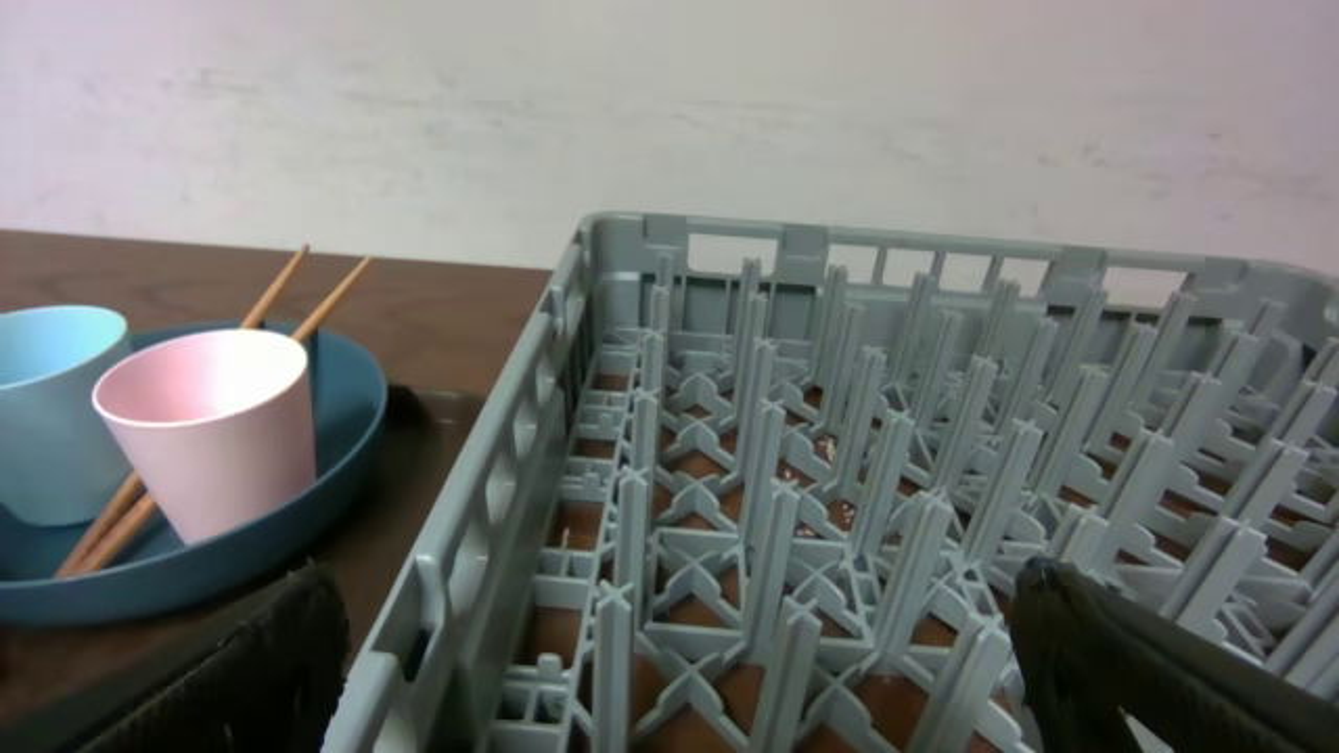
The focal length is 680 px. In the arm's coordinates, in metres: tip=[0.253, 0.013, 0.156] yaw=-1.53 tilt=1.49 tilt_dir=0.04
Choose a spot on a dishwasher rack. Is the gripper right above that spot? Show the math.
Dishwasher rack: at (879, 521)
Spot straight below the gripper: below the image
Offset right in the image ≈ 0.101 m
Offset up in the image ≈ 0.172 m
Image right, in the arm's axes = (cos(yaw), sin(yaw)) = (cos(-1.53), sin(-1.53)) = (0.041, -0.999)
Image up, in the arm's axes = (-sin(yaw), cos(yaw)) = (0.999, 0.041)
Move = offset right × image right + offset up × image up = 0.101 × (0.041, -0.999) + 0.172 × (0.999, 0.041) = (0.176, -0.094) m
New position = tip + move = (0.253, 0.013) + (0.176, -0.094) = (0.429, -0.081) m
Distance to move = √(0.176² + (-0.094)²) = 0.200 m
Lined up (within 0.02 m)? 0.200 ≥ 0.02, so no
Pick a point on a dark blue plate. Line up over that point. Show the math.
Dark blue plate: at (210, 565)
Spot straight below the gripper: below the image
Offset right in the image ≈ -0.174 m
Offset up in the image ≈ 0.124 m
Image right, in the arm's axes = (cos(yaw), sin(yaw)) = (cos(-1.53), sin(-1.53)) = (0.041, -0.999)
Image up, in the arm's axes = (-sin(yaw), cos(yaw)) = (0.999, 0.041)
Move = offset right × image right + offset up × image up = -0.174 × (0.041, -0.999) + 0.124 × (0.999, 0.041) = (0.117, 0.179) m
New position = tip + move = (0.253, 0.013) + (0.117, 0.179) = (0.370, 0.192) m
Distance to move = √(0.117² + 0.179²) = 0.214 m
Already lined up (within 0.02 m)? 0.214 ≥ 0.02, so no
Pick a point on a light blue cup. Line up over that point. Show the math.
Light blue cup: at (51, 398)
Spot straight below the gripper: below the image
Offset right in the image ≈ -0.249 m
Offset up in the image ≈ 0.165 m
Image right, in the arm's axes = (cos(yaw), sin(yaw)) = (cos(-1.53), sin(-1.53)) = (0.041, -0.999)
Image up, in the arm's axes = (-sin(yaw), cos(yaw)) = (0.999, 0.041)
Move = offset right × image right + offset up × image up = -0.249 × (0.041, -0.999) + 0.165 × (0.999, 0.041) = (0.155, 0.256) m
New position = tip + move = (0.253, 0.013) + (0.155, 0.256) = (0.408, 0.269) m
Distance to move = √(0.155² + 0.256²) = 0.299 m
Already lined up (within 0.02 m)? 0.299 ≥ 0.02, so no
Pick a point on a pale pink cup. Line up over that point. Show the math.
Pale pink cup: at (210, 427)
Spot straight below the gripper: below the image
Offset right in the image ≈ -0.171 m
Offset up in the image ≈ 0.145 m
Image right, in the arm's axes = (cos(yaw), sin(yaw)) = (cos(-1.53), sin(-1.53)) = (0.041, -0.999)
Image up, in the arm's axes = (-sin(yaw), cos(yaw)) = (0.999, 0.041)
Move = offset right × image right + offset up × image up = -0.171 × (0.041, -0.999) + 0.145 × (0.999, 0.041) = (0.138, 0.177) m
New position = tip + move = (0.253, 0.013) + (0.138, 0.177) = (0.391, 0.190) m
Distance to move = √(0.138² + 0.177²) = 0.224 m
Already lined up (within 0.02 m)? 0.224 ≥ 0.02, so no
